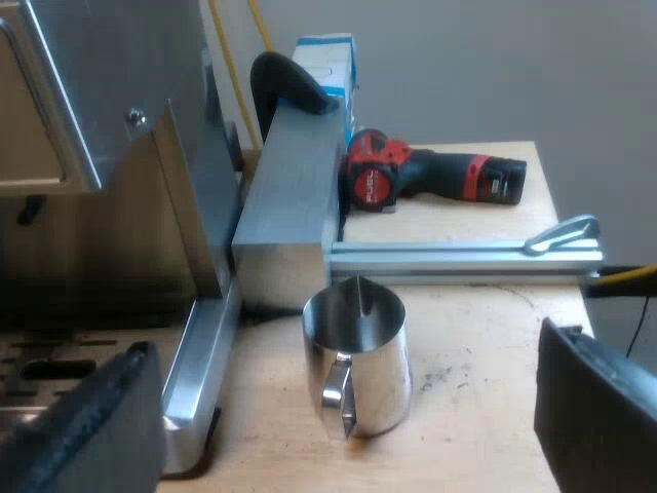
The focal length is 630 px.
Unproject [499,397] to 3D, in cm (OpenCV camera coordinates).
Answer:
(12.1, 10.5, 47.3)

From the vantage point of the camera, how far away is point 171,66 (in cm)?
42.8

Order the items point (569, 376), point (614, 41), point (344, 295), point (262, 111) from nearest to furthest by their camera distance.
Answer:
point (569, 376) < point (344, 295) < point (262, 111) < point (614, 41)

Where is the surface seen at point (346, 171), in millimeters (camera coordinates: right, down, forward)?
(10, -95, 688)

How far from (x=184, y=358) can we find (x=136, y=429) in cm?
36.7

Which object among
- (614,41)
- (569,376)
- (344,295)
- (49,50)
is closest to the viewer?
(569,376)

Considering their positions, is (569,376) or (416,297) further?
(416,297)

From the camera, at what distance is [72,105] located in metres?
0.304

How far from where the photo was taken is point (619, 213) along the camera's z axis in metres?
1.371

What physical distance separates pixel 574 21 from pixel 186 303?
0.967 metres

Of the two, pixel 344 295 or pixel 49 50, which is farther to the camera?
pixel 344 295

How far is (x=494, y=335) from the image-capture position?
0.525 meters

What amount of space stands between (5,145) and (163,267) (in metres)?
0.191

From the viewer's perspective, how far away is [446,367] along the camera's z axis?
1.646ft

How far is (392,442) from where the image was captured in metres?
0.448

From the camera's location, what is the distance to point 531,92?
4.057 feet

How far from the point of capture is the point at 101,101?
329 mm

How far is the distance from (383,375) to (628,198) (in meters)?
1.120

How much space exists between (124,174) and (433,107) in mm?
943

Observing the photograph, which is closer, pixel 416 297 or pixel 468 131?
pixel 416 297

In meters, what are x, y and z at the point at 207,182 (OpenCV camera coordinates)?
(-0.100, -0.058, 0.484)

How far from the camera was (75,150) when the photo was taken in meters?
0.314

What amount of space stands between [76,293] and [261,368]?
16.4 centimetres
